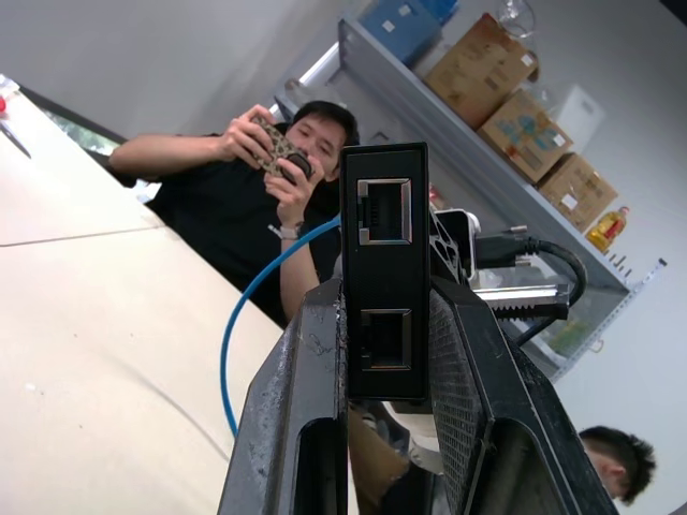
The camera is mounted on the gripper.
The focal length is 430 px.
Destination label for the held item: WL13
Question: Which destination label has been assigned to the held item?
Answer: The held item has been assigned the destination label WL13.

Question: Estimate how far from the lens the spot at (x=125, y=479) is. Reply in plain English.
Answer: The photo places the spot at (x=125, y=479) at a depth of 234 mm.

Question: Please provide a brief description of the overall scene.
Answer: The view is tilted and shows a gripper holding a black object with two rectangular ports, beside a pale tabletop. A person in a dark shirt is holding up a phone in a patterned case, and part of another person's head is visible in a lower corner. Behind them, a shelf on the wall holds several boxes and a bottle.

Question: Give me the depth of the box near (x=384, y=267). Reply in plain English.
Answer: In camera coordinates, the box near (x=384, y=267) has a depth of 93 mm.

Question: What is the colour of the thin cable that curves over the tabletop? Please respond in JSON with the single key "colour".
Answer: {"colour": "blue"}

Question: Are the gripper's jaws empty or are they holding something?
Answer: Holding something

